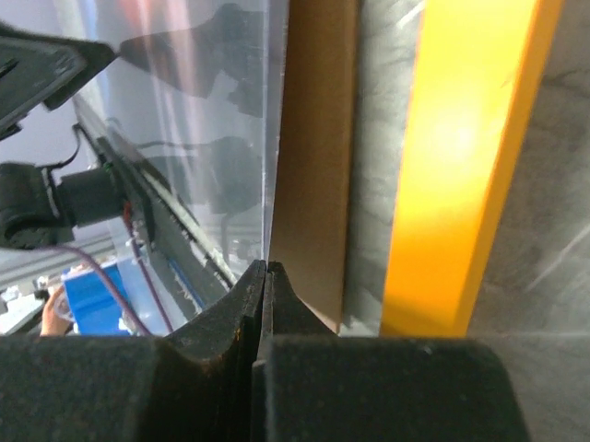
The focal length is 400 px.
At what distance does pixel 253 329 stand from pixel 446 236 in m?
0.046

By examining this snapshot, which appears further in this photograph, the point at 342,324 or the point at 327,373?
the point at 342,324

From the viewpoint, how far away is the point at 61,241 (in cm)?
42.1

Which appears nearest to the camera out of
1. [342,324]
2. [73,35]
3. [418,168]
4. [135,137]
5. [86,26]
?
[418,168]

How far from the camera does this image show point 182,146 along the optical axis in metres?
0.264

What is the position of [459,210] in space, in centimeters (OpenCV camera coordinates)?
(3.2, -0.2, 7.9)

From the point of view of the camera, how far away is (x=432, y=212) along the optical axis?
0.279 ft

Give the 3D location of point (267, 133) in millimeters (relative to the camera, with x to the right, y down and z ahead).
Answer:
(-11, -35, 162)

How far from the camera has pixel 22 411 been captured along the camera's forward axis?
0.030 metres

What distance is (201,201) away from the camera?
26.2cm

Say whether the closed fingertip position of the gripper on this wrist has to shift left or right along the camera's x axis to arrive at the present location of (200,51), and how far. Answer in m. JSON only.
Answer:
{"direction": "left", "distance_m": 0.036}

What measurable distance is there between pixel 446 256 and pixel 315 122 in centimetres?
6.9

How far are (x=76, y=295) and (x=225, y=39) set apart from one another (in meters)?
0.832

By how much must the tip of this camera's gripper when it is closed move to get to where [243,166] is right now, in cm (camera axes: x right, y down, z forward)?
(-1.4, -4.4, 4.2)

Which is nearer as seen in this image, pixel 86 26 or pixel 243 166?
pixel 243 166

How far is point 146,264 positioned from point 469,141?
1.657ft

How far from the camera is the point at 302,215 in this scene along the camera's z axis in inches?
6.25

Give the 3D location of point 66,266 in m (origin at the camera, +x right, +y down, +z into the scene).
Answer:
(-0.438, 0.088, 0.751)

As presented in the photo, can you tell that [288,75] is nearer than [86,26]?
Yes

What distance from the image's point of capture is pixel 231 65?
170mm

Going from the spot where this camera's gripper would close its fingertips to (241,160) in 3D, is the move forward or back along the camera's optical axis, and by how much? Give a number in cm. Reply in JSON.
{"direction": "forward", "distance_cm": 4.1}

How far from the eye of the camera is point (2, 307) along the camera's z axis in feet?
2.964

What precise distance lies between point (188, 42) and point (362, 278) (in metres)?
0.150

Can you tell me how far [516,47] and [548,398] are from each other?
0.269 feet

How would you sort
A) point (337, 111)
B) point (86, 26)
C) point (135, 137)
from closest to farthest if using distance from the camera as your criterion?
1. point (337, 111)
2. point (135, 137)
3. point (86, 26)

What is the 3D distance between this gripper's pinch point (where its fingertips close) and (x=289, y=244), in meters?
0.026

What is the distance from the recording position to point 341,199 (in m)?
0.136
